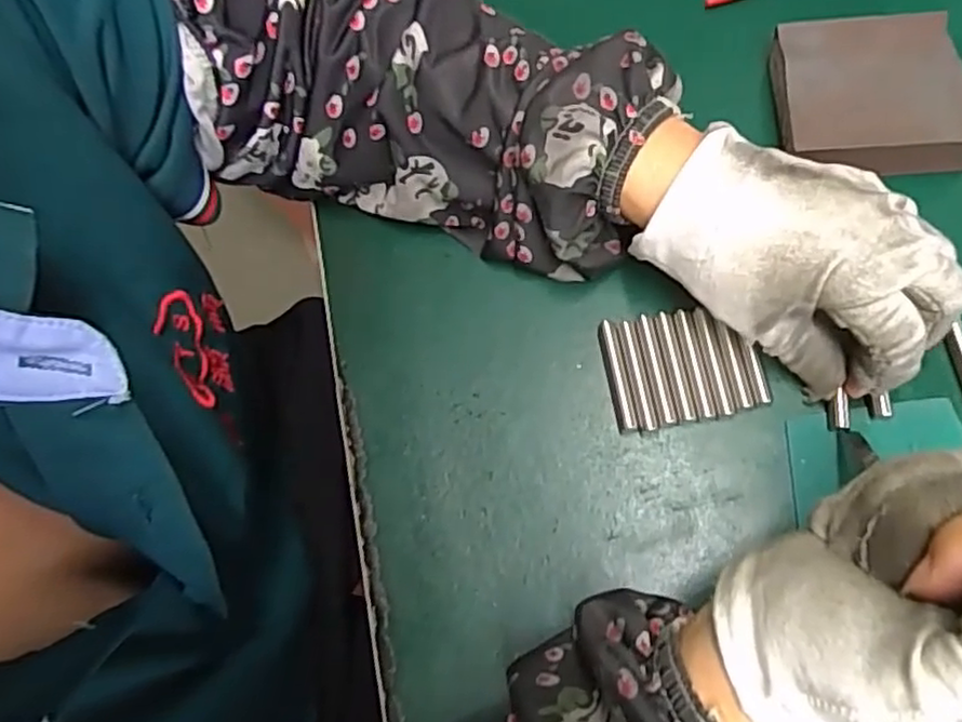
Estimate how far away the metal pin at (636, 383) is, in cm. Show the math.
Opposite edges: (625, 321), (650, 431)
Physical span: about 4.7 cm
Apparent span = sqrt((650 - 625)^2 + (431 - 321)^2) = 113 px
Focal length: about 700 px
Depth = focal length * physical span / apparent span = 700 * 4.7 / 113 = 29.1 cm
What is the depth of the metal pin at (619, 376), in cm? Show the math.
Opposite edges: (604, 319), (630, 432)
Physical span: about 4.8 cm
Apparent span = sqrt((630 - 604)^2 + (432 - 319)^2) = 116 px
Depth = focal length * physical span / apparent span = 700 * 4.8 / 116 = 29.0 cm
